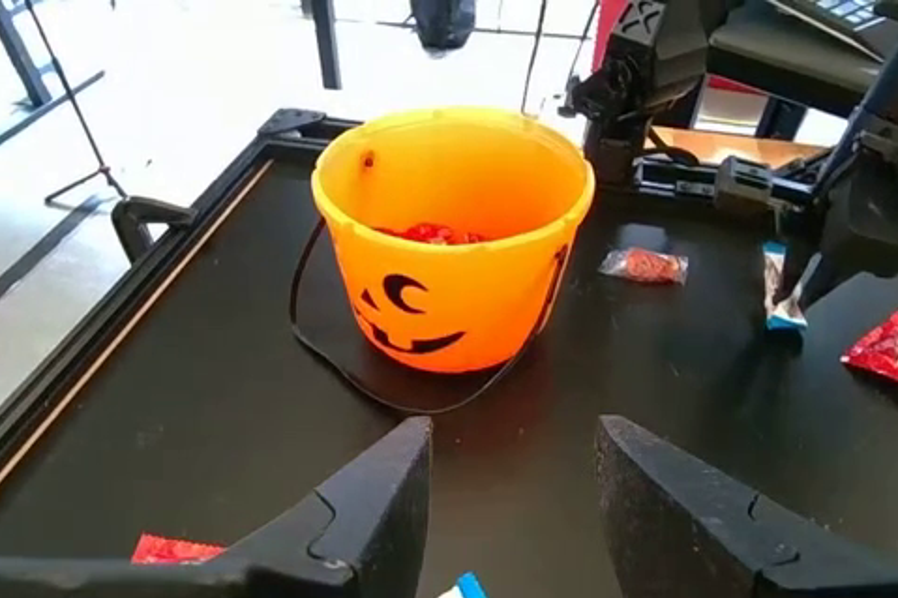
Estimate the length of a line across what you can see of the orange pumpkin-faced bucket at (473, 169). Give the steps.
Real size ~ 19.0 cm
Edges: (427, 112), (511, 354)
Size in the image = sqrt((511 - 427)**2 + (354 - 112)**2) = 256 px
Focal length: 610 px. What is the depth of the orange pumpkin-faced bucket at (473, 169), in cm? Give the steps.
Distance = focal length * real size / size in the image = 610 * 19.0 / 256 = 45.3 cm
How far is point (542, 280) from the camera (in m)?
0.374
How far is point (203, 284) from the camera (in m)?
0.517
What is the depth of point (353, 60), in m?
2.895
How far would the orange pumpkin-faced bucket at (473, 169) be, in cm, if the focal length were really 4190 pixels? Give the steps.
Distance = focal length * real size / size in the image = 4190 * 19.0 / 256 = 311.0 cm
